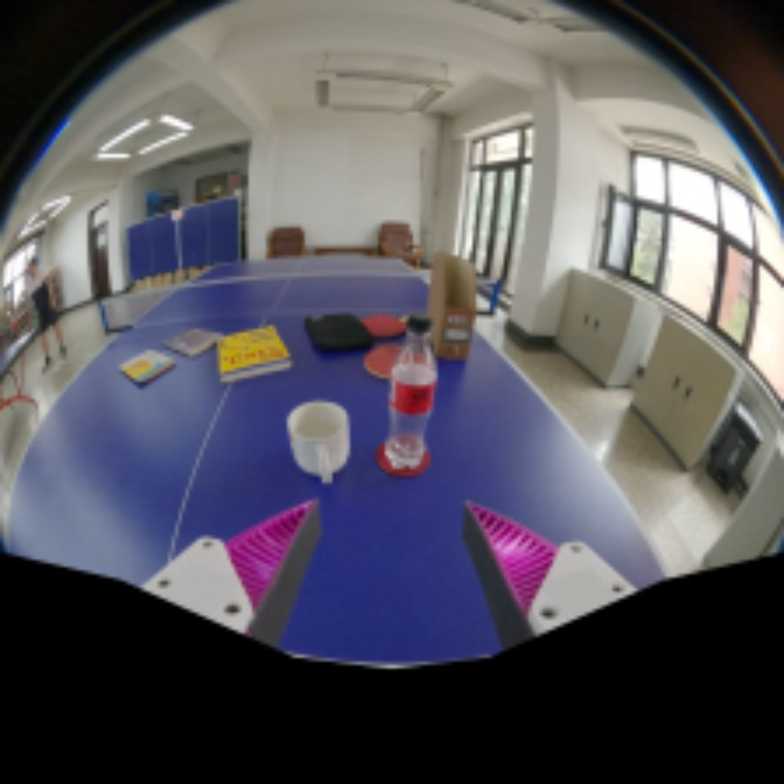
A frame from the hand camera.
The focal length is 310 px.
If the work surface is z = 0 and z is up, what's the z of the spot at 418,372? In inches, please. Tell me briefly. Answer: Its height is 7.1 inches.
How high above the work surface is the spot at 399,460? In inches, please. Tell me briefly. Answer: It's 0.7 inches up.
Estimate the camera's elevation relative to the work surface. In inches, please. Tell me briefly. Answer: The camera is at 14.5 inches.
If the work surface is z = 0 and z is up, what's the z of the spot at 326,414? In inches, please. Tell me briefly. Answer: It's 2.8 inches up.
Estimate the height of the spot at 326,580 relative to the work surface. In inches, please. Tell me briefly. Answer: It's 0.0 inches up.
